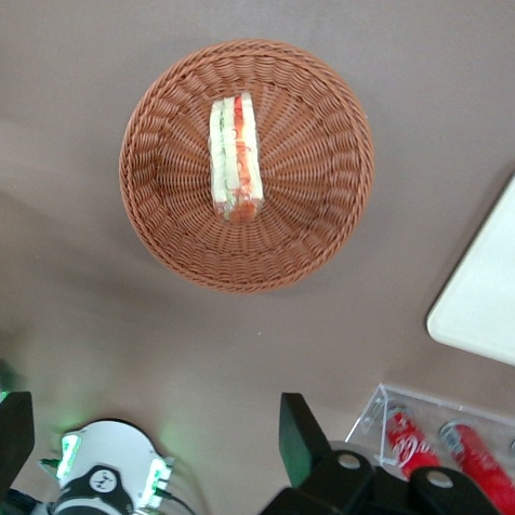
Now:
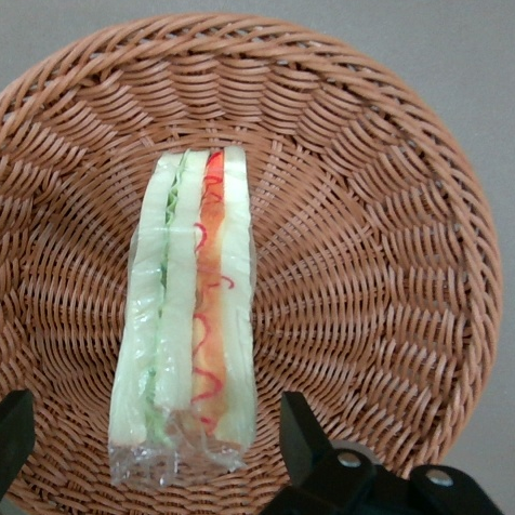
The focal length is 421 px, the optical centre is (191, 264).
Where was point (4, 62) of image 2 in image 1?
[134, 71]
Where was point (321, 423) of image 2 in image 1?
[308, 222]
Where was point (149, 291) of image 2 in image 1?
[219, 156]
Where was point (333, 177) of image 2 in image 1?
[294, 97]
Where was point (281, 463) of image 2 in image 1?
[291, 244]
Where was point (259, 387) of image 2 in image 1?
[275, 208]
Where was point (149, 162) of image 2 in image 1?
[208, 106]
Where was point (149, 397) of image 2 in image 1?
[226, 186]
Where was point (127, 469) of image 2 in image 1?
[222, 211]
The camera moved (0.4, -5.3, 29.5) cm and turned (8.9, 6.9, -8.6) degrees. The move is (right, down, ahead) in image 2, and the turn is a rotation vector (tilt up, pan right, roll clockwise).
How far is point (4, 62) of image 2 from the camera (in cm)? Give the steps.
In image 1: (134, 71)
Lens distortion: small
Without the rotation = (134, 71) rotated by (-8.9, -6.9, 8.6) degrees = (110, 133)
Shift in x = 110 - 4 = 106 px
Pixels from centre = 110 - 191 = -81 px
Depth = (focal length * move right - pixels from centre * move ahead) / shift = (421 * 0.4 - (-81) * 29.5) / 106 = (168.4 - (-2389.5)) / 106 = 2557.9 / 106 = 24.1 cm
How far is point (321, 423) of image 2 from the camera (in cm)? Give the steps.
In image 1: (308, 222)
Lens distortion: small
Without the rotation = (308, 222) rotated by (-8.9, -6.9, 8.6) degrees = (255, 301)
Shift in y = 301 - 423 = -122 px
Pixels from centre = 301 - 264 = 37 px
Depth = (focal length * move down - pixels from centre * move ahead) / shift = (421 * (-5.3) - 37 * 29.5) / (-122) = (-2231.3 - 1091.5) / (-122) = -3322.8 / (-122) = 27.2 cm
